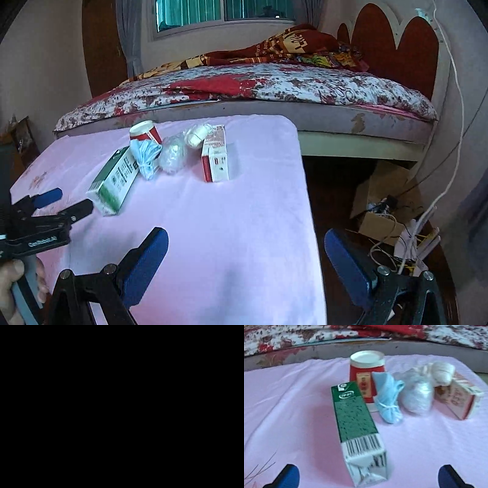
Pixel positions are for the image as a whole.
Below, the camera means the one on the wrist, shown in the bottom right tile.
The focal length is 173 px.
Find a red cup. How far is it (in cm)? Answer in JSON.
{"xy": [365, 370], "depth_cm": 23.8}
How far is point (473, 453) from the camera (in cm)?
19.7
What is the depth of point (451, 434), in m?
0.226
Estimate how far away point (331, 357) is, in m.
0.495
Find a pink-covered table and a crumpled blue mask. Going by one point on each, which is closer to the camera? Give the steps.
Pink-covered table: at (259, 422), depth: about 25.3 cm
Crumpled blue mask: at (388, 400), depth: about 22.9 cm
Comparison: 22.9 < 25.3
Closer to the camera: crumpled blue mask
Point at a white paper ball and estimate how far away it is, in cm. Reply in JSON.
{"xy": [441, 373], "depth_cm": 24.5}
